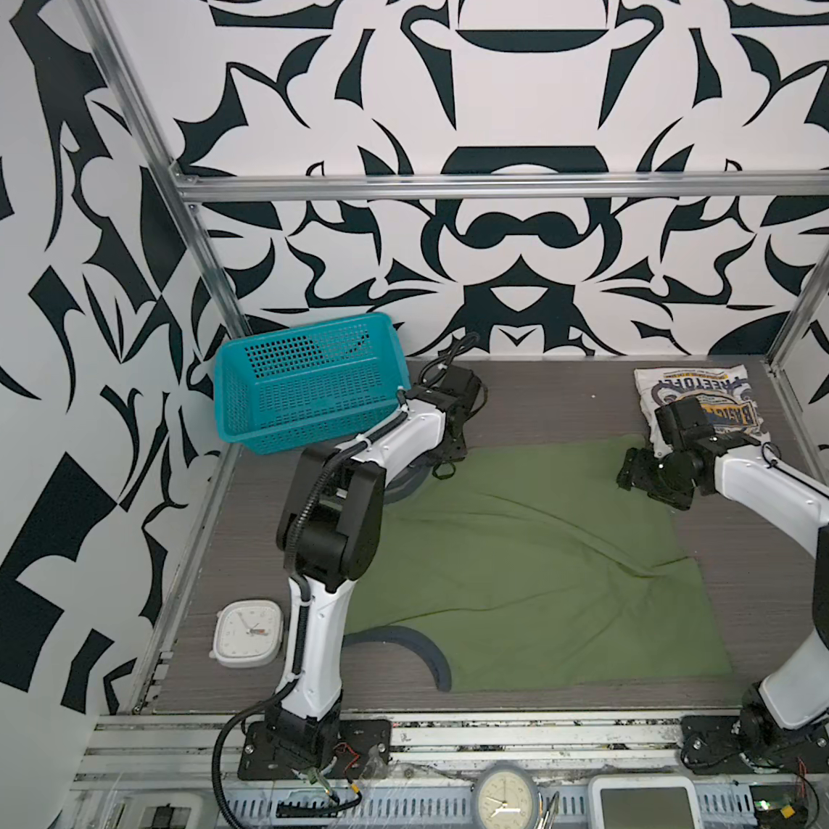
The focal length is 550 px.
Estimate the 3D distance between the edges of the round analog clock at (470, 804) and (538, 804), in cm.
8.4
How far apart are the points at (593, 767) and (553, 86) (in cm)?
99.1
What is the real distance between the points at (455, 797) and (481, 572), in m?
0.310
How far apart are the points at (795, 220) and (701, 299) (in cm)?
22.3
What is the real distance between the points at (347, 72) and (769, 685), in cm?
101.2
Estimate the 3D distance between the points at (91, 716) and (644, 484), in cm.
86.2
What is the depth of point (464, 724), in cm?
78.1
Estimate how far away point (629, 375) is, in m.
1.193
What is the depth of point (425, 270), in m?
1.111
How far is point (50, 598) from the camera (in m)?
0.700
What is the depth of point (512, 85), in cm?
84.9
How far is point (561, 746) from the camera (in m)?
0.764
